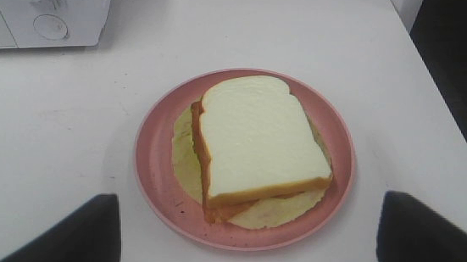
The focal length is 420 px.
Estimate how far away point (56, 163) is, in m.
0.418
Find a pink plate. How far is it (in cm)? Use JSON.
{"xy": [152, 172], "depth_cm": 39.7}
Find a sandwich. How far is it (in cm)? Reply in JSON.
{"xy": [258, 142], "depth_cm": 37.4}
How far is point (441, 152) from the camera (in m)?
0.436
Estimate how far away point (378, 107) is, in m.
0.474
